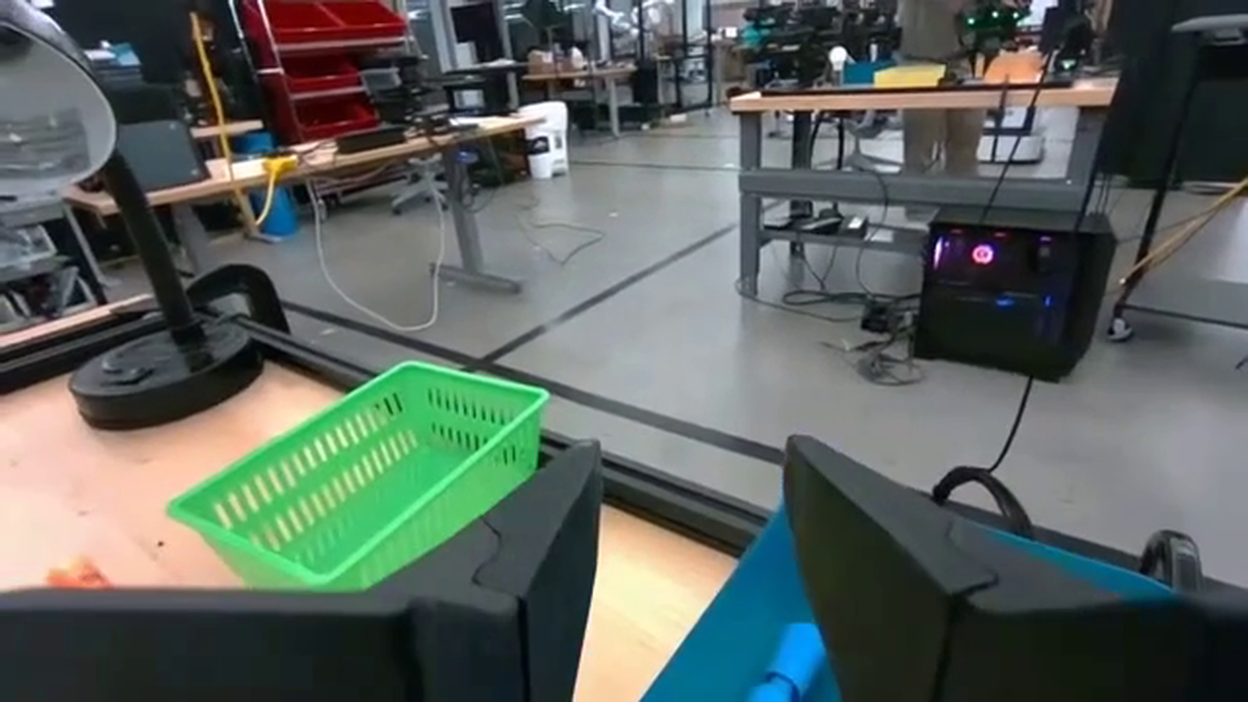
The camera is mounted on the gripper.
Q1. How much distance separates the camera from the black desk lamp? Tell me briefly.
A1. Its depth is about 37.9 centimetres.

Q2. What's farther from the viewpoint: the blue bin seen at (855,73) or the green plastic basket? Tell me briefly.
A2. The blue bin, by depth.

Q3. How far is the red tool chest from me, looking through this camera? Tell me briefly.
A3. About 426.8 centimetres from the camera.

